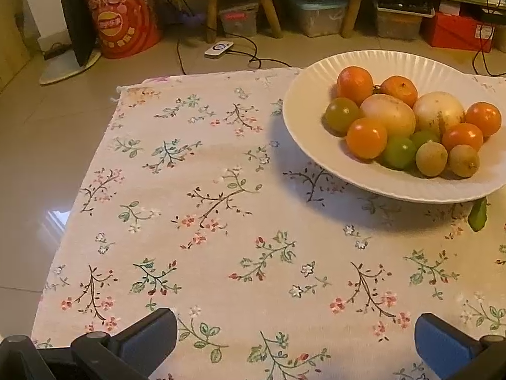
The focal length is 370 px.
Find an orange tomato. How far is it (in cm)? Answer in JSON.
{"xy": [482, 113], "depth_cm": 27.5}
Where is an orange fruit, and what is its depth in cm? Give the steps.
Position in the image: (355, 84)
Edge pixels: (337, 77), (373, 92)
Size in the image = √((373 - 337)² + (92 - 77)²) = 39 px
True size ≈ 3.4 cm
Distance = focal length · true size / size in the image = 370 · 3.4 / 39 = 32.3 cm
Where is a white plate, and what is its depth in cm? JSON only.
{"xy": [308, 97], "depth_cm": 31.9}
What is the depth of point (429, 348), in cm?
12.3
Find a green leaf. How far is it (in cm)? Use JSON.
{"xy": [477, 219], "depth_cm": 27.7}
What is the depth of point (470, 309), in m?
0.235
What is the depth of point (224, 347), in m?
0.225
